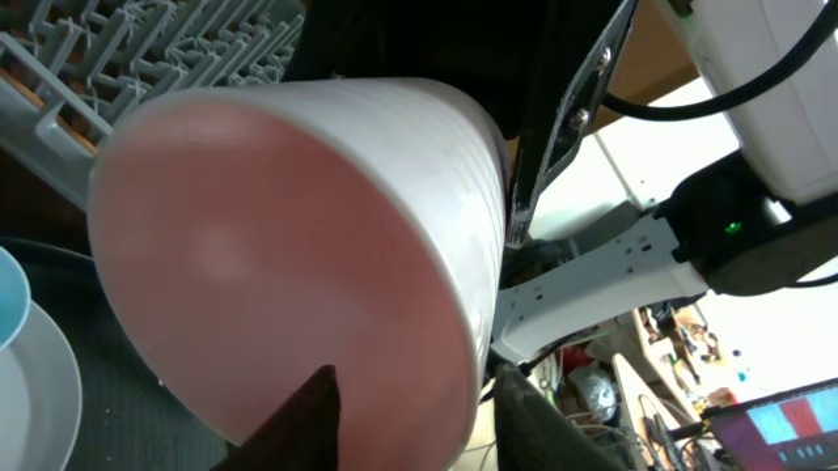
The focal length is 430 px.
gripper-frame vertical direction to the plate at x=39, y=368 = down
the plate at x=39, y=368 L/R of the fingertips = left
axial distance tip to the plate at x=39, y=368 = 0.132 metres
